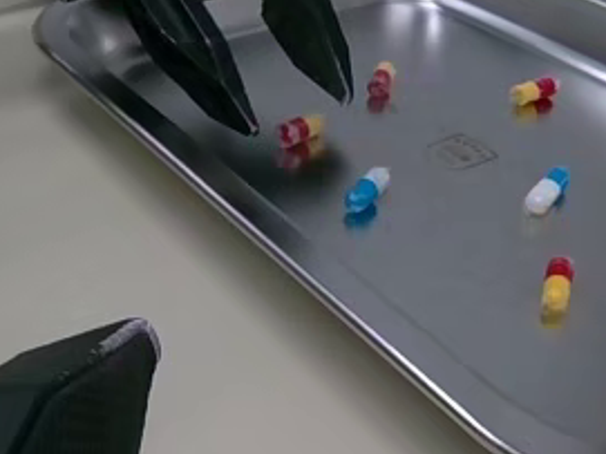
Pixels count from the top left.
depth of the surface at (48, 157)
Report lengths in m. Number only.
0.30
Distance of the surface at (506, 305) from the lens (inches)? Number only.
9
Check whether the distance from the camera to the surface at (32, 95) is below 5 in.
No.
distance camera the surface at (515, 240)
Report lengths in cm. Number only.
26
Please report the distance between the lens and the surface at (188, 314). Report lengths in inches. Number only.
9
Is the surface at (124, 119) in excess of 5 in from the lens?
Yes.
